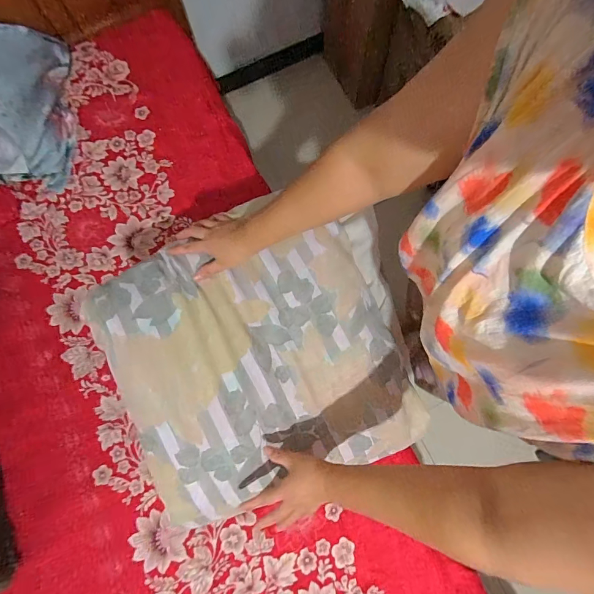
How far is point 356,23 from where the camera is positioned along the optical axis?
1.078 meters

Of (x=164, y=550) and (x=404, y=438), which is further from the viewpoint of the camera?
(x=164, y=550)

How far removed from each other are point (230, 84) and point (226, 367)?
1382mm

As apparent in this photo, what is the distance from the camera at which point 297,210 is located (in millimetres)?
495

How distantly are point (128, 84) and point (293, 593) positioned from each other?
133.1 centimetres

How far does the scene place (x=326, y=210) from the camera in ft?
1.582

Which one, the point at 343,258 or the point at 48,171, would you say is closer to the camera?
the point at 343,258

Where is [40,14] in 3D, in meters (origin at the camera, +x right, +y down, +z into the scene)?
(-0.697, -0.767, 0.982)

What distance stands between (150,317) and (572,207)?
0.537 metres

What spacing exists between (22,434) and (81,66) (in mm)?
982

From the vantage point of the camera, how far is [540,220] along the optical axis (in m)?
0.255

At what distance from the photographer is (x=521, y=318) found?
0.947ft

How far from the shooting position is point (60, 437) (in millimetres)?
843

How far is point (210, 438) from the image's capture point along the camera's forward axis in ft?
1.909

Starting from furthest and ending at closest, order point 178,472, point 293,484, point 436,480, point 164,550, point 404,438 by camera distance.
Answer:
1. point 164,550
2. point 404,438
3. point 178,472
4. point 293,484
5. point 436,480

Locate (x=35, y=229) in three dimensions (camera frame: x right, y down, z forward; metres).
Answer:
(-0.682, -0.177, 0.945)

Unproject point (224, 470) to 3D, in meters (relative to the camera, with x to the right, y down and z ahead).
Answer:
(-0.117, 0.281, 0.586)

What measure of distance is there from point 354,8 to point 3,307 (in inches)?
48.59

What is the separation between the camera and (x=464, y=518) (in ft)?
1.195

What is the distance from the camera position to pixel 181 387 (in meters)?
0.574

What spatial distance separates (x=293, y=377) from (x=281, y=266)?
193 millimetres

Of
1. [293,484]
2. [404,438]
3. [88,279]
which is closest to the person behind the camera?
[293,484]
